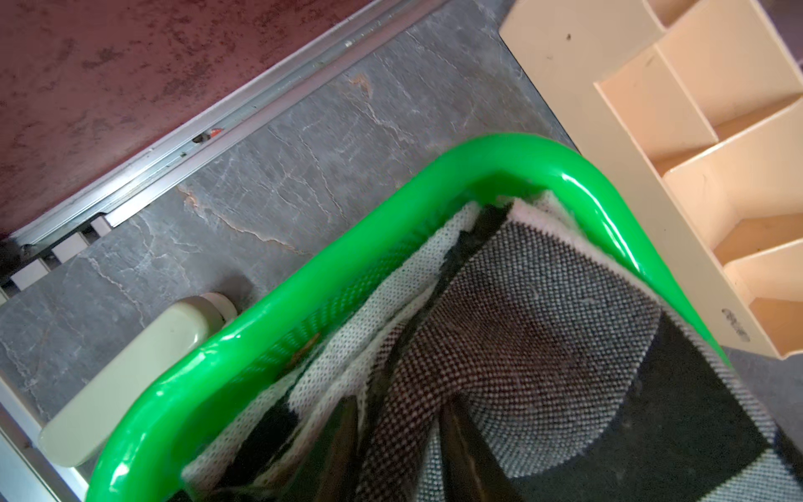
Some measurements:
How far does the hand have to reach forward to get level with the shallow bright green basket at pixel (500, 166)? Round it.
Looks like 7 centimetres.
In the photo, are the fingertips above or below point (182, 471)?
In the photo, the fingertips are above point (182, 471).
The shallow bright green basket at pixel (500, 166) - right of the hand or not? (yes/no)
yes
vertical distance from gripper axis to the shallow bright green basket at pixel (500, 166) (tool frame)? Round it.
6 centimetres up relative to the gripper axis.
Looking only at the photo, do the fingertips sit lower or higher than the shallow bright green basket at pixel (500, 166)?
In the photo, the fingertips appear lower than the shallow bright green basket at pixel (500, 166).
